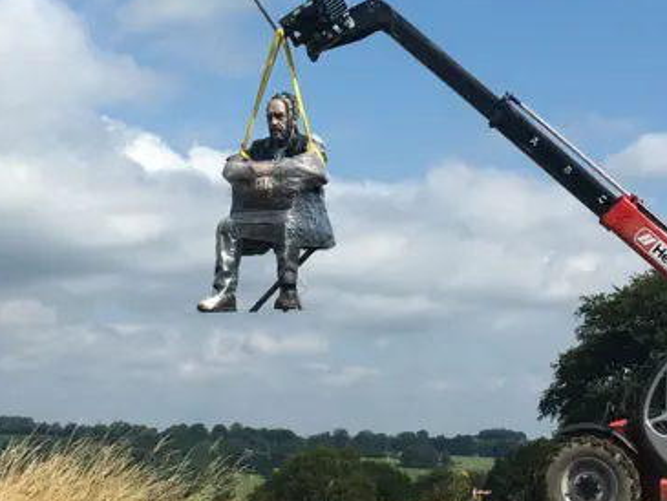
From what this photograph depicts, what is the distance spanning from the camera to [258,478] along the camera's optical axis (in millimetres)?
12238

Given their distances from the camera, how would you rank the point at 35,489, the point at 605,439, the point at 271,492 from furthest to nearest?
the point at 271,492
the point at 605,439
the point at 35,489

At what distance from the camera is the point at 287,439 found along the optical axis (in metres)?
18.8

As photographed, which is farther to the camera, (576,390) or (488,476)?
(576,390)

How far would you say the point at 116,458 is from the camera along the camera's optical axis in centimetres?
1050

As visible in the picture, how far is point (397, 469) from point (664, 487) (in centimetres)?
1144

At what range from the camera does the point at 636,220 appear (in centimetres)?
1484

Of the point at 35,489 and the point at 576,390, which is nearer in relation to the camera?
the point at 35,489

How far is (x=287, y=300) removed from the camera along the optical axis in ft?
25.4

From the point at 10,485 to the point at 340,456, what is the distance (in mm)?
10788

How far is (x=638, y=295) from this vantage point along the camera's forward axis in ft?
132

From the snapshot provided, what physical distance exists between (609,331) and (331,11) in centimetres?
3184

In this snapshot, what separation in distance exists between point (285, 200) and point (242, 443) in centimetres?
533

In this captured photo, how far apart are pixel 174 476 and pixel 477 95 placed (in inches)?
266

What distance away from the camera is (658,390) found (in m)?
13.5

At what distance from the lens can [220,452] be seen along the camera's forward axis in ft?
38.0

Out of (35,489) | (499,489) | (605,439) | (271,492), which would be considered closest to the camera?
(35,489)

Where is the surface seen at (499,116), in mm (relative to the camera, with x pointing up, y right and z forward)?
(1714, 2124, 15133)

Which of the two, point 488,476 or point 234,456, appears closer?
point 234,456

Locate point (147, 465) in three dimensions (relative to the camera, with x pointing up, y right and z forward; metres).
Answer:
(-1.95, -1.69, 10.72)

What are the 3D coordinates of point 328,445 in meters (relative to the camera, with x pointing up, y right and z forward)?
(-3.46, -0.10, 20.94)

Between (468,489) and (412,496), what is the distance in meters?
8.06

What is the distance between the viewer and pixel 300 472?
17528 mm
